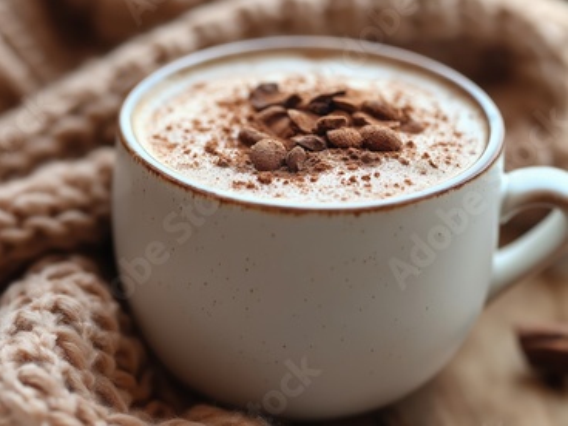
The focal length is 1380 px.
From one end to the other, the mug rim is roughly 9.2 centimeters.
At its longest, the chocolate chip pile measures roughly 4.2 centimeters.
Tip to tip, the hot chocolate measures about 8.2 centimeters.
